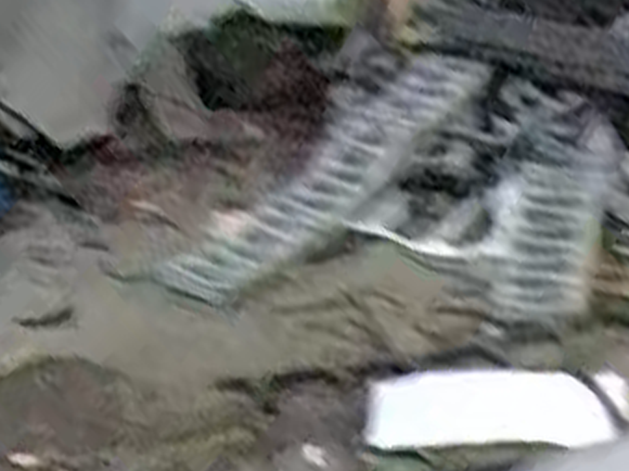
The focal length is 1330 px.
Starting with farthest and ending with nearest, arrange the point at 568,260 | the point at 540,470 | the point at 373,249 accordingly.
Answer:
the point at 373,249, the point at 568,260, the point at 540,470

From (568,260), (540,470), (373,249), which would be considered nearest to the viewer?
(540,470)

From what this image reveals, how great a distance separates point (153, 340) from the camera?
148.1 cm

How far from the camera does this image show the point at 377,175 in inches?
68.22

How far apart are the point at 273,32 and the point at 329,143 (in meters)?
0.43

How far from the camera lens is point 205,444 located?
48.87 inches

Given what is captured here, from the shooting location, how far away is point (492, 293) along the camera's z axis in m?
1.46

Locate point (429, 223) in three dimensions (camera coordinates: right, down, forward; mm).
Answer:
(145, -15, 1681)

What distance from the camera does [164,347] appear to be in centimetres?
147.9

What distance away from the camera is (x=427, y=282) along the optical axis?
1.59 metres

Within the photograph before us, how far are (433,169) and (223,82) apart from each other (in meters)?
0.54

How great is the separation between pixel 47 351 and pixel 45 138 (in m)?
0.63

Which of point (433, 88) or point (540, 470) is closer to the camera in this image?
point (540, 470)

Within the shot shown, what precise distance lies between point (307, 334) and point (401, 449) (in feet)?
1.23

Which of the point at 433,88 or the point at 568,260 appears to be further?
the point at 433,88

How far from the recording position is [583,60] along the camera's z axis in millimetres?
1804

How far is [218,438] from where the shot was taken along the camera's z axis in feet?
4.09

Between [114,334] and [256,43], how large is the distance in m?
0.78

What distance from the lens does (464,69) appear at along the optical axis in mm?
1817

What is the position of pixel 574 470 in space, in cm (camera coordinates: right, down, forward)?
(22.3, 20.2, 113.6)

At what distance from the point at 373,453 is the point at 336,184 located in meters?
0.61

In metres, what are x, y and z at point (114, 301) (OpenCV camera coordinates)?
(-0.224, 0.074, 1.487)
